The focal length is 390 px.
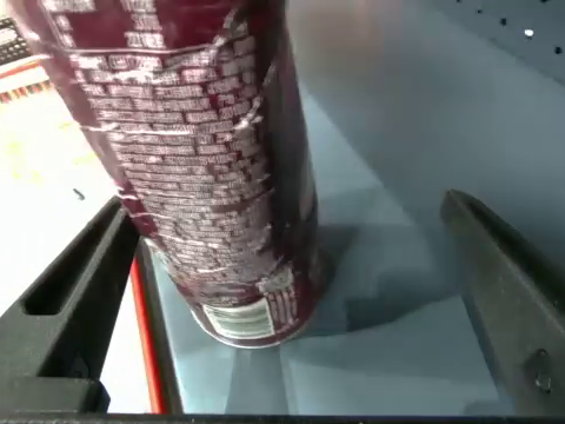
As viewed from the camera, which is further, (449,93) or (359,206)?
(449,93)

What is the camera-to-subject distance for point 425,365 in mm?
179

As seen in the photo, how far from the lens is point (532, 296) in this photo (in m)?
0.09

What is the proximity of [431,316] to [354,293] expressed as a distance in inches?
1.50

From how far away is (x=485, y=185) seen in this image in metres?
0.24

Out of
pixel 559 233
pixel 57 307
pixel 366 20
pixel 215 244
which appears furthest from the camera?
pixel 366 20

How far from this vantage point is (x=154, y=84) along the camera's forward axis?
0.07 m

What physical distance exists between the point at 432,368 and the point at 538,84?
22.5 centimetres

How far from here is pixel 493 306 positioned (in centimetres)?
9.9

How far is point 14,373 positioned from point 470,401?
0.569ft

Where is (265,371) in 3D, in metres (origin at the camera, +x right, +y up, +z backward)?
(-0.008, -0.075, -0.181)

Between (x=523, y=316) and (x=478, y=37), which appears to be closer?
(x=523, y=316)

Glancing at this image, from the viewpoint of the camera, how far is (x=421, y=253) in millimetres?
213

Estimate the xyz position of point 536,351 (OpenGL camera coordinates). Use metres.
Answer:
(0.054, -0.030, -0.084)

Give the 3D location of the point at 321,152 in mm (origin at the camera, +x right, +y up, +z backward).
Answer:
(26, 41, -264)

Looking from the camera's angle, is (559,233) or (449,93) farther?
(449,93)

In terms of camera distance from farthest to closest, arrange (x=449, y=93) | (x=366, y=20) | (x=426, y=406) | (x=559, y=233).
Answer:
1. (x=366, y=20)
2. (x=449, y=93)
3. (x=559, y=233)
4. (x=426, y=406)

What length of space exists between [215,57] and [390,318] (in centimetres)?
16.1

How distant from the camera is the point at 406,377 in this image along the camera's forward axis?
0.580 ft

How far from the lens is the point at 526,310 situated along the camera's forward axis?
3.40 inches

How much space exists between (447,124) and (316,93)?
0.326 ft

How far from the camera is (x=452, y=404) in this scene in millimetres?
169
